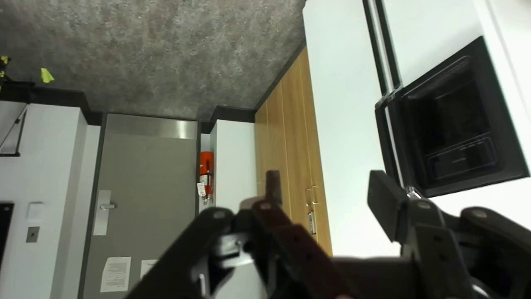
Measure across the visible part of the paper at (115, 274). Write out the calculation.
Real span ≈ 23.6 cm
Opposite edges: (102, 273), (129, 276)
Span in the image = √((129 - 102)² + (276 - 273)²) = 27 px
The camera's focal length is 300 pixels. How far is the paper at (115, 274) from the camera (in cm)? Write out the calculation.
Distance = focal length · real span / span in the image = 300 · 23.6 / 27 = 262.2 cm
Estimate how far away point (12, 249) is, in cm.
243.6
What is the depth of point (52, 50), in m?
2.317
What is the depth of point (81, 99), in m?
2.991
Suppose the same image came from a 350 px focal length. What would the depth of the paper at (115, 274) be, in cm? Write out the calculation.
Distance = focal length · real span / span in the image = 350 · 23.6 / 27 = 305.9 cm
